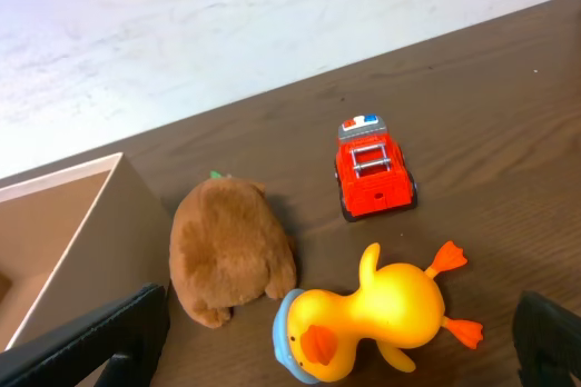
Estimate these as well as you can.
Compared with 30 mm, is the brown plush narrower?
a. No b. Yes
a
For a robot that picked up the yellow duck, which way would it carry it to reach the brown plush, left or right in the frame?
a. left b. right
a
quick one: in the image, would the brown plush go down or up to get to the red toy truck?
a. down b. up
b
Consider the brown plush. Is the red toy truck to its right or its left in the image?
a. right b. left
a
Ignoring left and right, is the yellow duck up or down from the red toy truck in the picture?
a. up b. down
b
